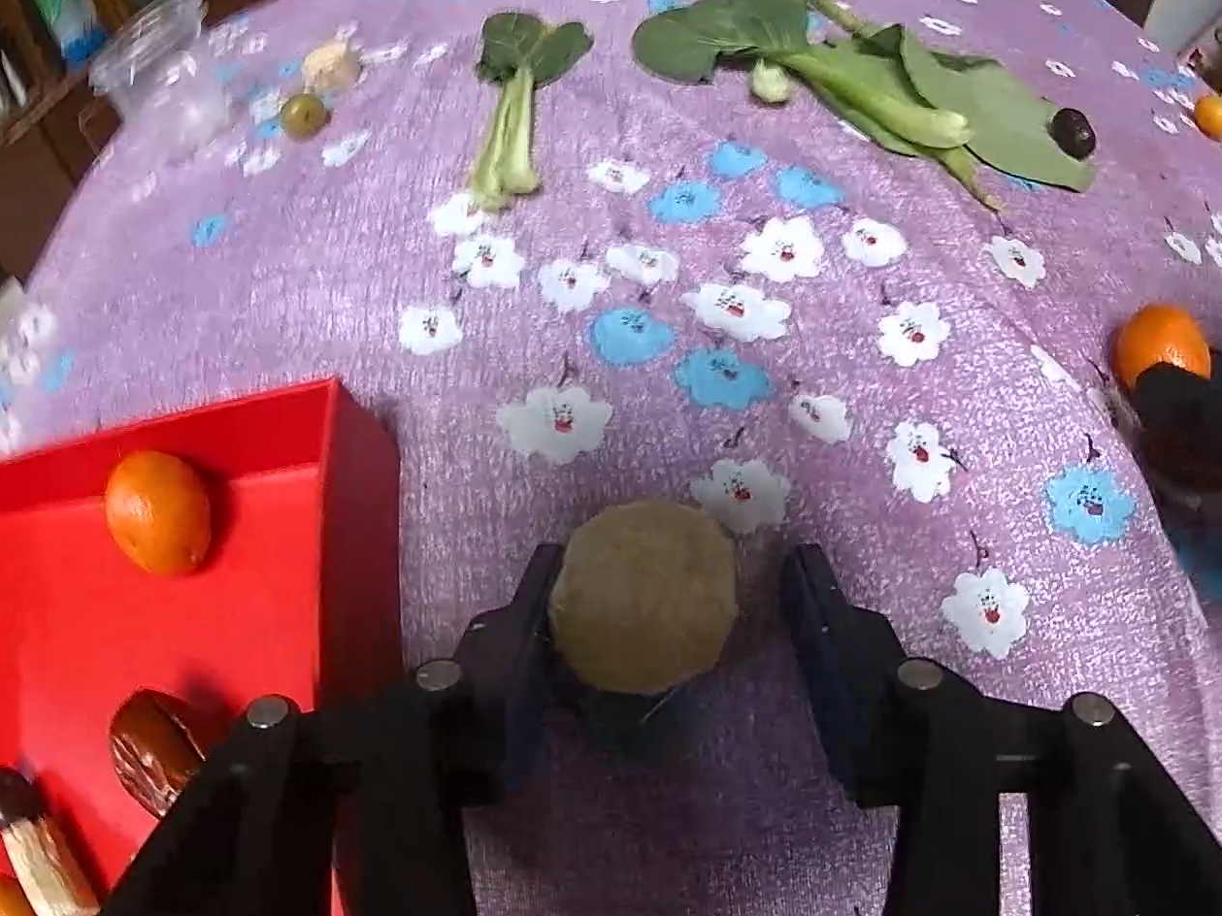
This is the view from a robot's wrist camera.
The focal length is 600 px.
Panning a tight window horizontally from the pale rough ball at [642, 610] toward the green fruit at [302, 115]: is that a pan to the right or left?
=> left
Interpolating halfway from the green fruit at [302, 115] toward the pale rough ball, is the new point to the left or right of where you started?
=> right
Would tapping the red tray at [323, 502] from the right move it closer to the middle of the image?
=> no
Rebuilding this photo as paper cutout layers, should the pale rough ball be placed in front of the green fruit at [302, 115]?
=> yes
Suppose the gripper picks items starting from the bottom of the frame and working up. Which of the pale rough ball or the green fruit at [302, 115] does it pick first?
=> the pale rough ball
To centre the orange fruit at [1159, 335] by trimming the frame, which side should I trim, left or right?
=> left
